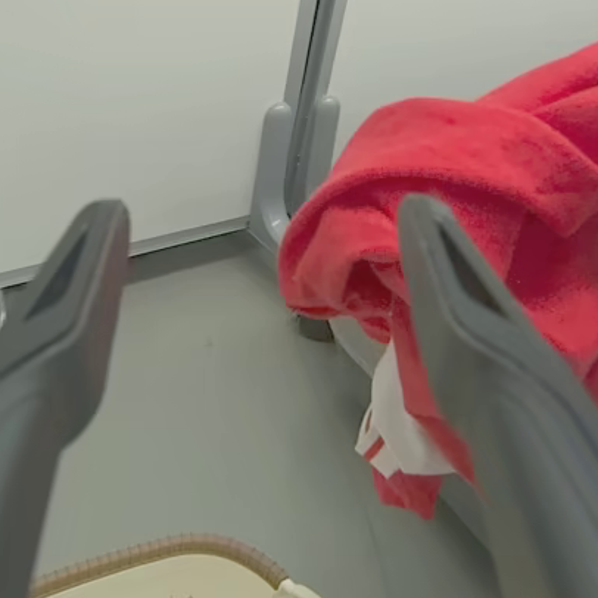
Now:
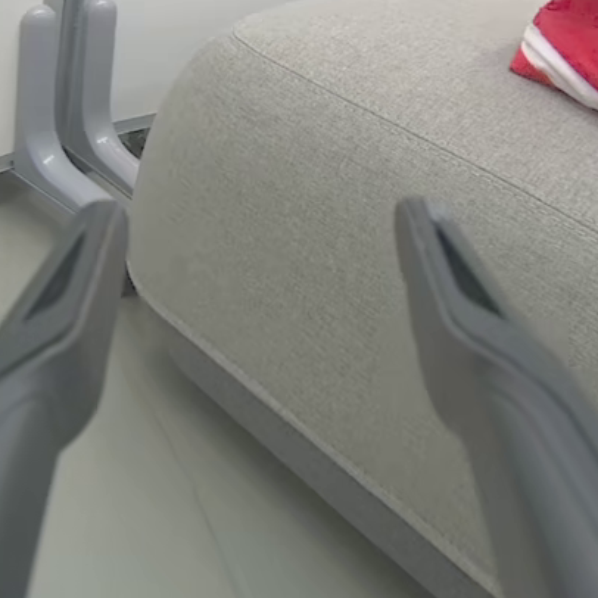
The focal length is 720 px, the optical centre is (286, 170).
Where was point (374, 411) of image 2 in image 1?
hidden
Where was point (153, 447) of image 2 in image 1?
[335, 464]
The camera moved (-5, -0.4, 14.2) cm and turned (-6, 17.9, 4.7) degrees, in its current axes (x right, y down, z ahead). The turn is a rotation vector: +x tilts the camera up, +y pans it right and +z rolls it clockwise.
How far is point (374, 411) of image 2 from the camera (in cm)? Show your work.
In image 1: hidden, so can't triangulate
Depth ≈ 43.8 cm
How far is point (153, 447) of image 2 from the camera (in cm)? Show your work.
In image 1: (335, 464)
Lens distortion: small
Without the rotation = (335, 464) rotated by (6, -17.9, -4.7) degrees = (130, 389)
Disparity in y = 389 − 447 = -58 px
Pixels from centre = 389 − 170 = 219 px
Depth = (focal length × move down − pixels from centre × move ahead) ÷ disparity = (720 × (-0.4) − 219 × 14.2) ÷ (-58) = (-288 − 3109.8) ÷ (-58) = -3397.8 ÷ (-58) = 58.6 cm
